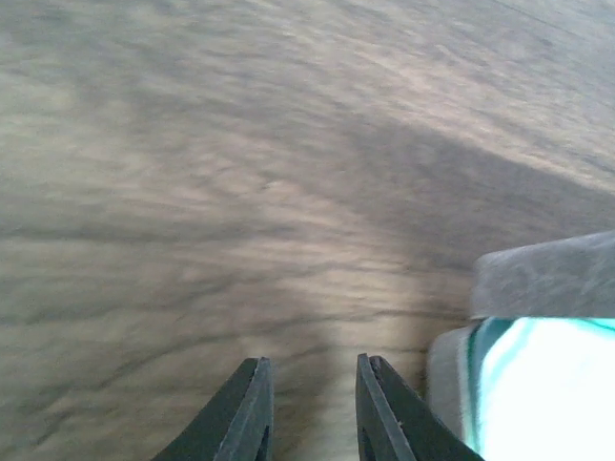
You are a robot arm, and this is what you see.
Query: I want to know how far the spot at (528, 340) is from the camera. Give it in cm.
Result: 10
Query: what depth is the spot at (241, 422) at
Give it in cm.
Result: 7
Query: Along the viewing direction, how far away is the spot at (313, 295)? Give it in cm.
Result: 11
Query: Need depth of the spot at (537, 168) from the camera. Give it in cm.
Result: 17
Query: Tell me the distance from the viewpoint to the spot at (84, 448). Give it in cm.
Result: 8
